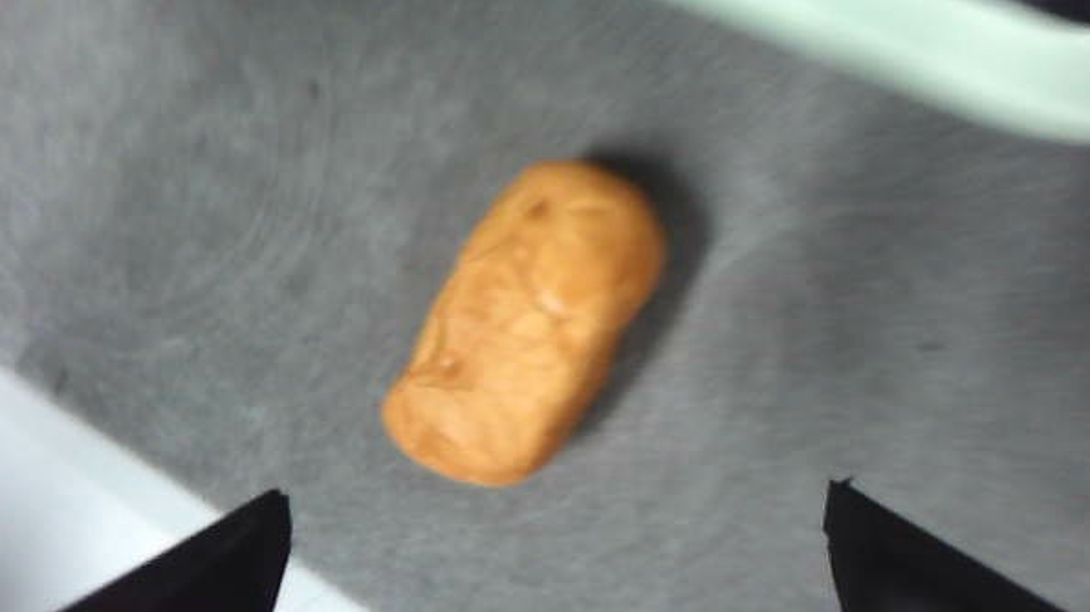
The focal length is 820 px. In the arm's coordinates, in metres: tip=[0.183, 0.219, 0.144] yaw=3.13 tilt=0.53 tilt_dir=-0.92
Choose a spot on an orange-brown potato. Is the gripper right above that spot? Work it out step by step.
Orange-brown potato: pixel (555, 268)
Spot straight below the gripper: (700, 439)
Gap right in the image ≈ -0.026 m
Gap up in the image ≈ 0.045 m
Image right, in the arm's axes = (cos(yaw), sin(yaw)) = (cos(3.13), sin(3.13)) = (-1.000, 0.012)
Image up, in the arm's axes = (-sin(yaw), cos(yaw)) = (-0.012, -1.000)
Move = gap right * image right + gap up * image up = -0.026 * (-1.000, 0.012) + 0.045 * (-0.012, -1.000) = (0.025, -0.045) m
New position = tip + move = (0.183, 0.219) + (0.025, -0.045) = (0.208, 0.174) m
Length of the move = sqrt(0.025^2 + (-0.045)^2) = 0.051 m
Lined up (within 0.02 m)? 0.051 >= 0.02, so no
